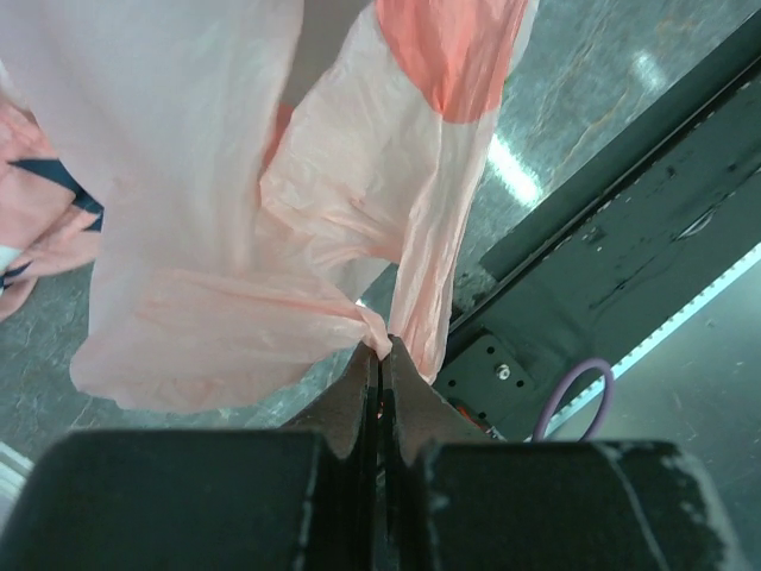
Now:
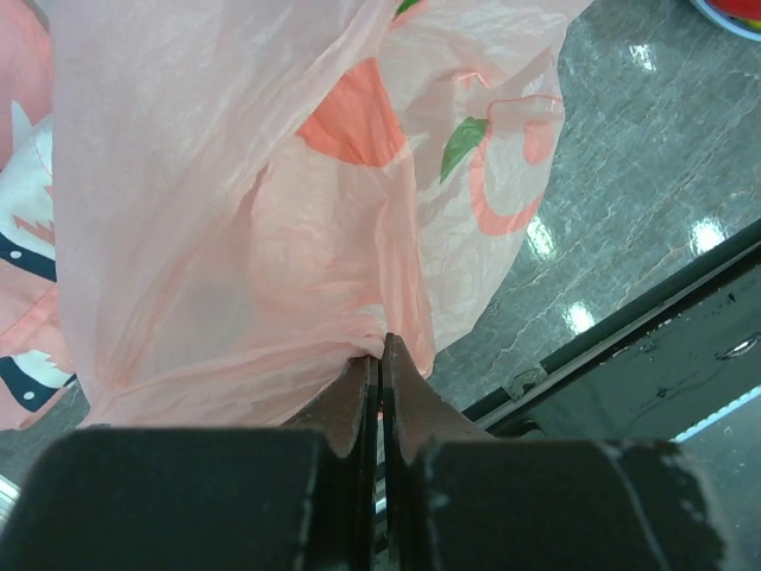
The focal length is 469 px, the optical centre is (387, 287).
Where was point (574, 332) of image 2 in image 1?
[506, 226]
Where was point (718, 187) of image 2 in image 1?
[621, 54]
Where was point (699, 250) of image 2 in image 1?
[620, 123]
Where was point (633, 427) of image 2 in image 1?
[598, 327]
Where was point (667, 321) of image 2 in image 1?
[606, 205]
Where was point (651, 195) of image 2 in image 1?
[550, 71]
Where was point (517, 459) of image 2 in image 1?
on the gripper
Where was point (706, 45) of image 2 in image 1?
out of view
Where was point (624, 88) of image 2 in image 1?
out of view
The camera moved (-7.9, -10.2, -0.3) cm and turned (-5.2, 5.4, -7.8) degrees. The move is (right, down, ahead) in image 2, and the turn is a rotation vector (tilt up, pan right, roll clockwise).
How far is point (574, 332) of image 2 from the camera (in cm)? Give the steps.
Same point in image 1: (506, 226)
Lens distortion: small
Corrected for the turn = (506, 226) rotated by (5.2, -5.4, 7.8) degrees = (471, 198)
Parallax in y = 198 - 332 = -134 px
Pixels from centre = 198 - 287 = -89 px
Depth = (focal length * move down - pixels from centre * move ahead) / parallax = (469 * (-10.2) - (-89) * (-0.3)) / (-134) = (-4783.8 - 26.7) / (-134) = -4810.5 / (-134) = 35.9 cm
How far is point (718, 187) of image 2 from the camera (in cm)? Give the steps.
Same point in image 1: (621, 54)
Lens distortion: small
Corrected for the turn = (621, 54) rotated by (5.2, -5.4, 7.8) degrees = (609, 42)
Parallax in y = 42 - 187 = -145 px
Pixels from centre = 42 - 287 = -245 px
Depth = (focal length * move down - pixels from centre * move ahead) / parallax = (469 * (-10.2) - (-245) * (-0.3)) / (-145) = (-4783.8 - 73.5) / (-145) = -4857.3 / (-145) = 33.5 cm
